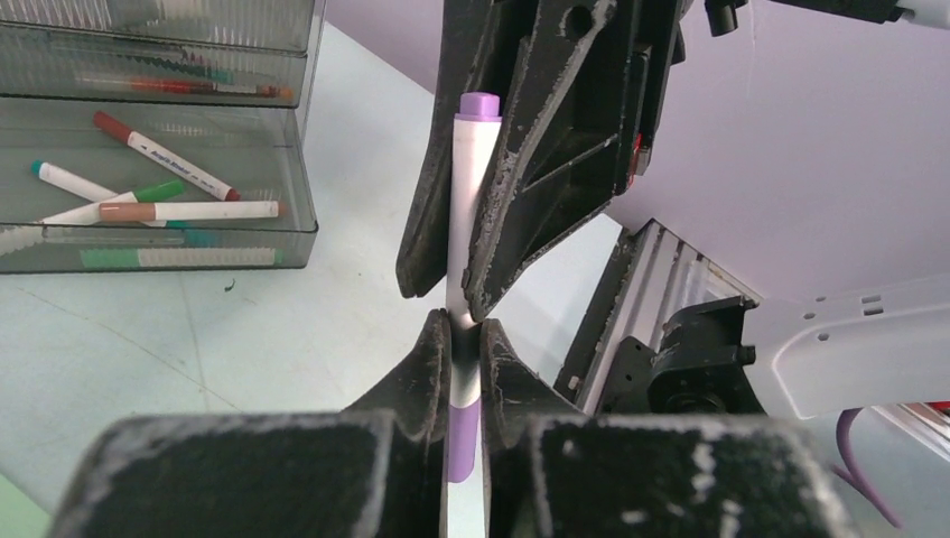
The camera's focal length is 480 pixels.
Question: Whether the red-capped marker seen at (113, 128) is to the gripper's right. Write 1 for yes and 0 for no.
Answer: 0

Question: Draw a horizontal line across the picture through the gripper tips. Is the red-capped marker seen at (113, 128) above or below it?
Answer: The red-capped marker seen at (113, 128) appears above the gripper tips in the picture.

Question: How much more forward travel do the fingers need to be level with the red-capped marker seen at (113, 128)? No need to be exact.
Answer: 24 cm ahead.

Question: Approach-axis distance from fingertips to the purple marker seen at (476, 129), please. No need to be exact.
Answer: About 2 cm, forward only.

